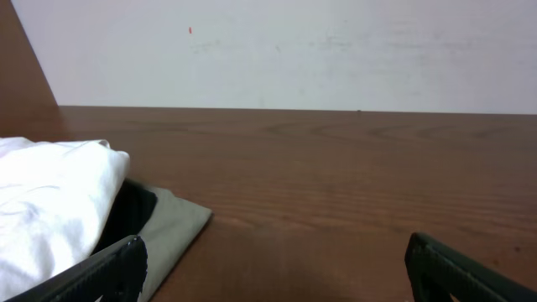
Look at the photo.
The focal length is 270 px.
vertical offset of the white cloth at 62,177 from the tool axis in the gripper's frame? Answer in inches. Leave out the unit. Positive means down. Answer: 1.9
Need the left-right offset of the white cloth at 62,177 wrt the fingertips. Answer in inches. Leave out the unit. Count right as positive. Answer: -6.9
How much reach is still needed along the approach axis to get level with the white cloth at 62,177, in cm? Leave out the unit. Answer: 12.4
